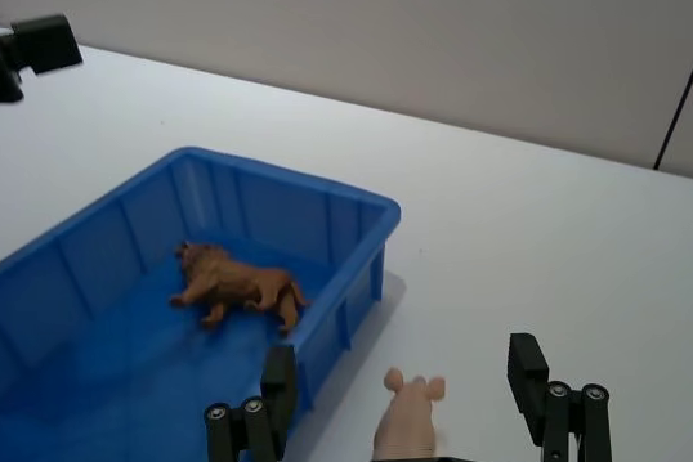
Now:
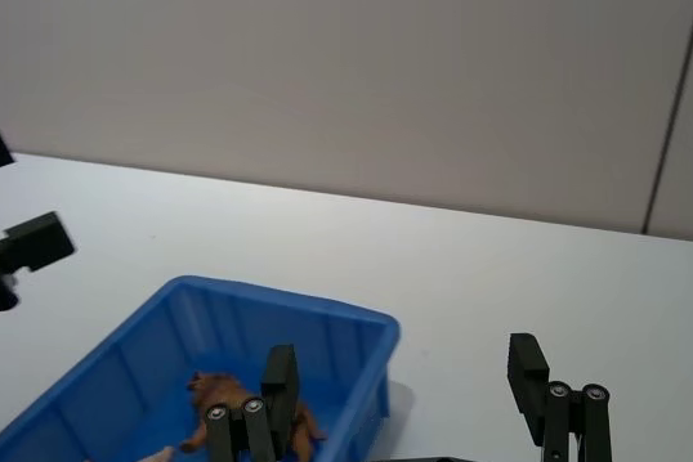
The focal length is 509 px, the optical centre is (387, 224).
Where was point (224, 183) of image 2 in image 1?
[236, 81]
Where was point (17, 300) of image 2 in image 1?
[21, 96]
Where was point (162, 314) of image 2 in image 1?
[166, 180]
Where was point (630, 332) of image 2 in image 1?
[626, 254]
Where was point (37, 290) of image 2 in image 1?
[43, 159]
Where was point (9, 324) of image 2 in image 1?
[14, 187]
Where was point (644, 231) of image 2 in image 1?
[656, 166]
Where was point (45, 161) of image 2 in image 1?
hidden
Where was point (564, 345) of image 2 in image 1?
[560, 258]
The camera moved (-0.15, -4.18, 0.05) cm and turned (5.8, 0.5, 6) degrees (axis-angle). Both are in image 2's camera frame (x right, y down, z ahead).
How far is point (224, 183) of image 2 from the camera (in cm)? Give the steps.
Same point in image 1: (236, 81)
Lens distortion: small
Corrected for the turn = (236, 81) rotated by (-5.8, -0.5, -6) degrees = (223, 151)
Parallax in y = 151 - 183 = -32 px
Pixels from centre = 151 - 224 = -73 px
Depth = (focal length · move down - pixels from centre · move ahead) / parallax = (509 · (-4.18) - (-73) · 0.05) / (-32) = (-2127.62 - (-3.65)) / (-32) = -2123.97 / (-32) = 66.4 cm
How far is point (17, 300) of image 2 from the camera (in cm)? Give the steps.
Same point in image 1: (21, 96)
Lens distortion: small
Corrected for the turn = (21, 96) rotated by (-5.8, -0.5, -6) degrees = (12, 187)
Parallax in y = 187 - 300 = -113 px
Pixels from centre = 187 - 224 = -37 px
Depth = (focal length · move down - pixels from centre · move ahead) / parallax = (509 · (-4.18) - (-37) · 0.05) / (-113) = (-2127.62 - (-1.85)) / (-113) = -2125.77 / (-113) = 18.8 cm
